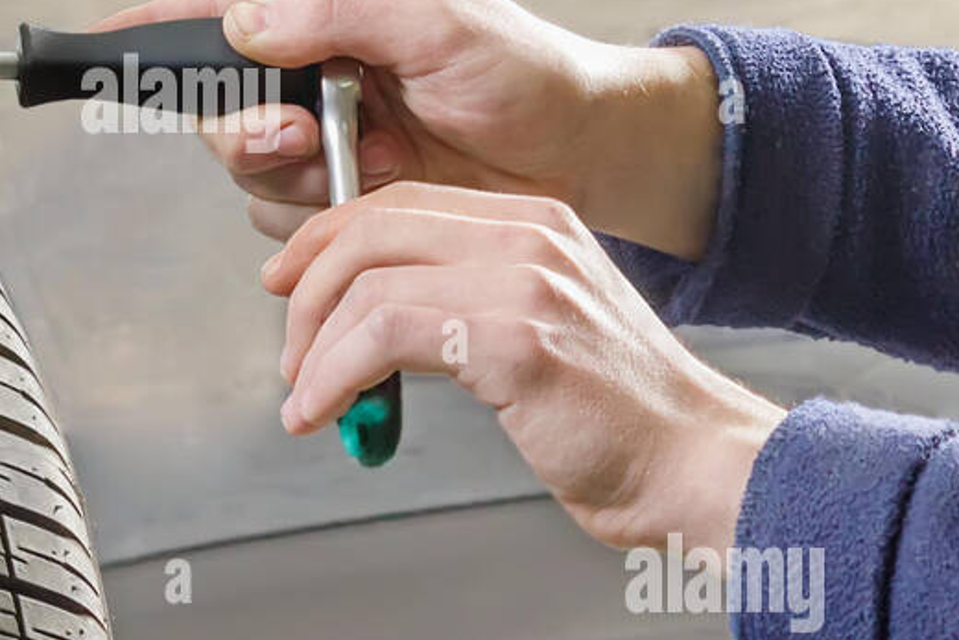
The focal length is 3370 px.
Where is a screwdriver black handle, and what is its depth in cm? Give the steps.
Location: (157, 69)
Endpoints: (15, 58), (321, 83)
Span in pixels = √((321 - 15)² + (83 - 58)²) = 307 px
Actual span ≈ 8.9 cm
Distance from the camera = focal length × actual span / span in pixels = 3370 × 8.9 / 307 = 97.7 cm
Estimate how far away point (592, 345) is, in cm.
90.5
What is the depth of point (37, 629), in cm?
117.9
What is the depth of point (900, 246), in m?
1.11
